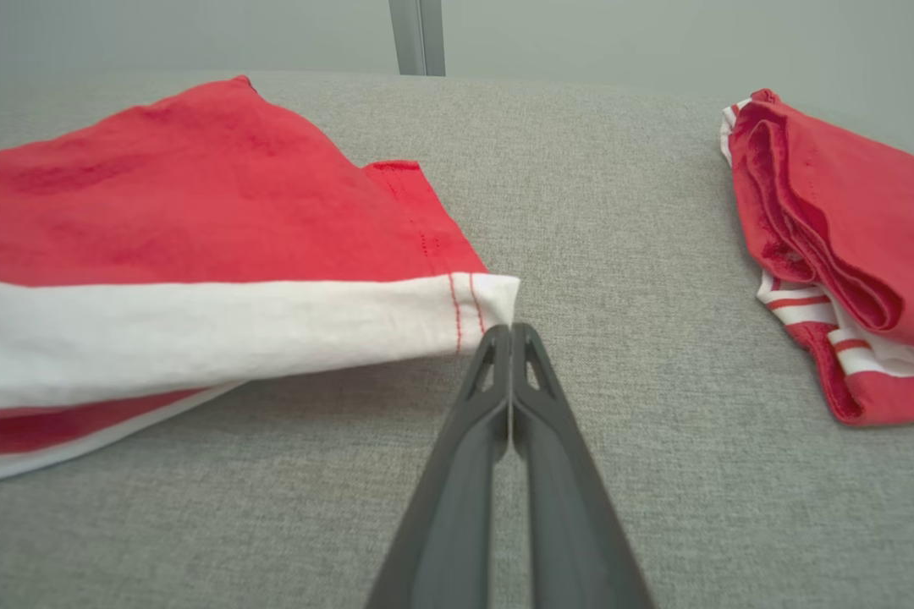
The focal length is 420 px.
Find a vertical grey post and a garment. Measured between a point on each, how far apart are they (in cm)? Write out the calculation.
Vertical grey post: at (425, 39), depth: about 60.6 cm
Garment: at (192, 259), depth: about 14.4 cm
Difference in the image plane: about 37.2 cm
Depth difference = 60.6 - 14.4 = 46.2 cm
Distance = sqrt(difference in the image plane^2 + depth difference^2) = sqrt(37.2^2 + 46.2^2) = 59.3 cm
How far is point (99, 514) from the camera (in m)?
0.121
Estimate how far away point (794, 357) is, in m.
0.159
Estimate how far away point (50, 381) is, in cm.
10.2
